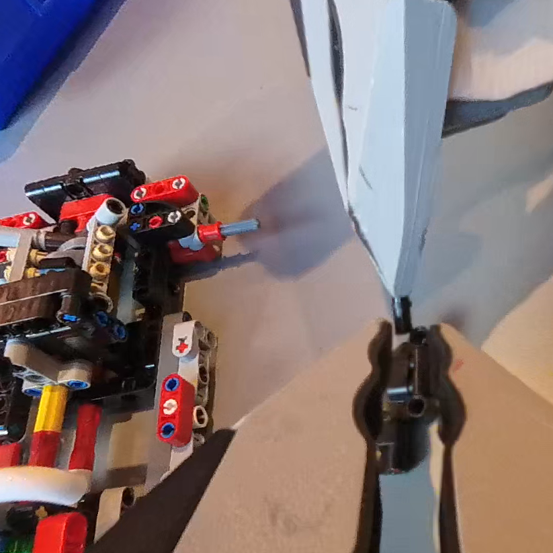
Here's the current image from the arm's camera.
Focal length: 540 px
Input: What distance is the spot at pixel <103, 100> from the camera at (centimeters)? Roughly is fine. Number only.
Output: 34
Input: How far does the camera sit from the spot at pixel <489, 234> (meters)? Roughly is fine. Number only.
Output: 0.19
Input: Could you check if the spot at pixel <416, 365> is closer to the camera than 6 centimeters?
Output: no
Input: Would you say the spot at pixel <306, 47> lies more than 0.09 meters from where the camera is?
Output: yes
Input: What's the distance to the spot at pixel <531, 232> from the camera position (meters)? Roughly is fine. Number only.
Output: 0.19
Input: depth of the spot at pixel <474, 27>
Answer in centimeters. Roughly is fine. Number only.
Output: 13
